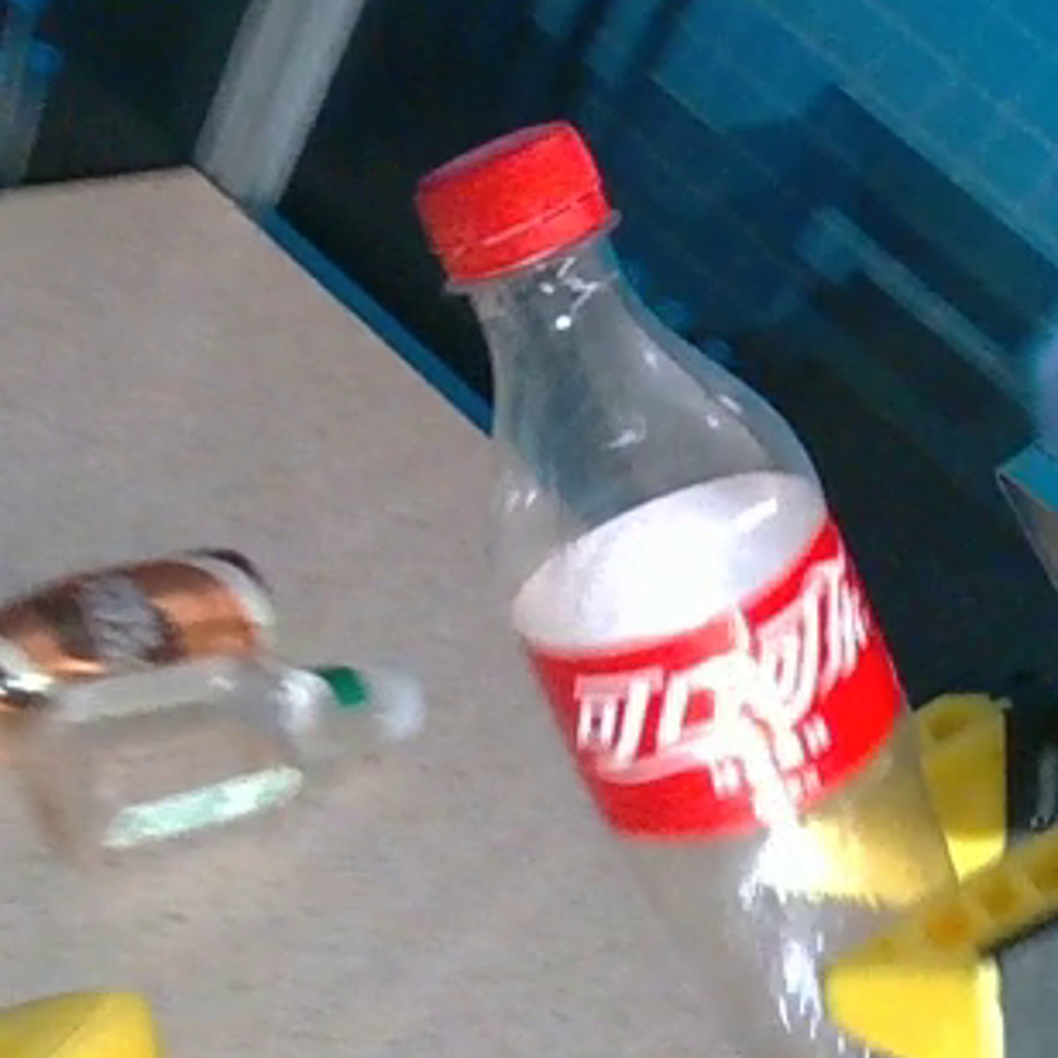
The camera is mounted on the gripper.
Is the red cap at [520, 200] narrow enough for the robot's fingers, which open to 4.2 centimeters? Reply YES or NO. YES
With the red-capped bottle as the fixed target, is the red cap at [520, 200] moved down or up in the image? down
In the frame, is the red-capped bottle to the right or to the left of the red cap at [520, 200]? right
